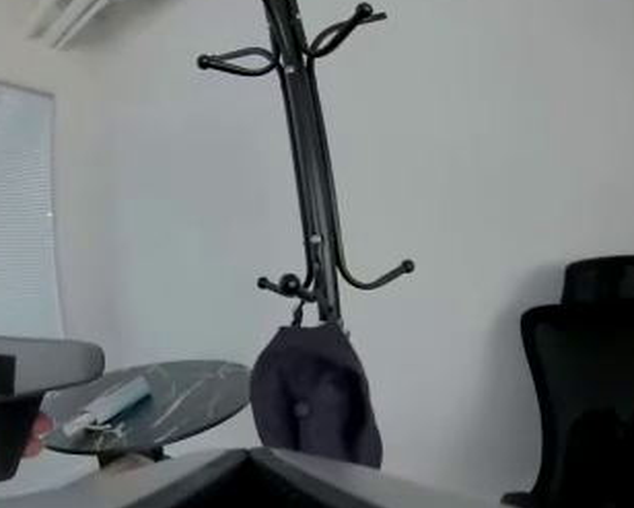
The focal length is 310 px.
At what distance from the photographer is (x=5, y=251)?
110.6cm

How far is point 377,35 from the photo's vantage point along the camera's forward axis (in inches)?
40.13

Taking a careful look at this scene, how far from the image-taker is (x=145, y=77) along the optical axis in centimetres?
145.0

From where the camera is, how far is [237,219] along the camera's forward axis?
3.943 ft

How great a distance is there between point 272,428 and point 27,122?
2103 mm

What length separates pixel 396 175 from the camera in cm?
99.9

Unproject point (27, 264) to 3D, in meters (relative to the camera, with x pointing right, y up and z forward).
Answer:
(-1.509, -0.010, 1.201)

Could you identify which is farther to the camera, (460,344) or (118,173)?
(118,173)

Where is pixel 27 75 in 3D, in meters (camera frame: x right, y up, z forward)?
(-1.650, 1.181, 1.263)

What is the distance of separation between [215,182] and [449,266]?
93.5 cm

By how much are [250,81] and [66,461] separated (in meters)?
2.11

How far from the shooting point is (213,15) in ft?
4.25

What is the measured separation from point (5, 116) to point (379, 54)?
1925 mm

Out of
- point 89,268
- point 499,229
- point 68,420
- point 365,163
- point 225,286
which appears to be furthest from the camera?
point 89,268

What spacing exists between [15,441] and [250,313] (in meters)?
1.08

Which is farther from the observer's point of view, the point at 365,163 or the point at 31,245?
the point at 31,245

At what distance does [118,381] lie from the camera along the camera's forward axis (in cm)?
98.3

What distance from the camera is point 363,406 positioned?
1.014 ft

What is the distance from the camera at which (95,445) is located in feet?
1.67

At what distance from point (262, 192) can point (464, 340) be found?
853 mm

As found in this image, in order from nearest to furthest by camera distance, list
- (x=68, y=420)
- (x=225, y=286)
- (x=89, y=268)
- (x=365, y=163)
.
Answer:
(x=68, y=420) < (x=365, y=163) < (x=225, y=286) < (x=89, y=268)

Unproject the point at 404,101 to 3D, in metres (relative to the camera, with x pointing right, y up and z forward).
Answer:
(0.293, 0.490, 0.992)

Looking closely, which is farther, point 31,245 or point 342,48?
point 31,245
